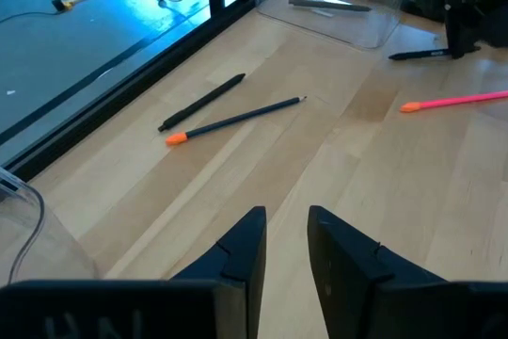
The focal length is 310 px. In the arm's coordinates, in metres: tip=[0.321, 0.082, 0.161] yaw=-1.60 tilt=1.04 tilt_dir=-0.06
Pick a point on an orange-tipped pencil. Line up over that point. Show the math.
Orange-tipped pencil: pixel (237, 120)
Going straight down, the gripper lands at: (261, 332)
Gap right in the picture ≈ -0.029 m
Gap up in the picture ≈ 0.233 m
Picture right, in the arm's axes = (cos(yaw), sin(yaw)) = (cos(-1.60), sin(-1.60)) = (-0.029, -1.000)
Picture up, in the arm's axes = (-sin(yaw), cos(yaw)) = (1.000, -0.029)
Move = gap right · picture right + gap up · picture up = -0.029 · (-0.029, -1.000) + 0.233 · (1.000, -0.029) = (0.234, 0.022) m
Goal = tip + move = (0.321, 0.082) + (0.234, 0.022) = (0.555, 0.104) m
Length of the move = √(0.234² + 0.022²) = 0.235 m
Already lined up (within 0.02 m)? 0.235 ≥ 0.02, so no
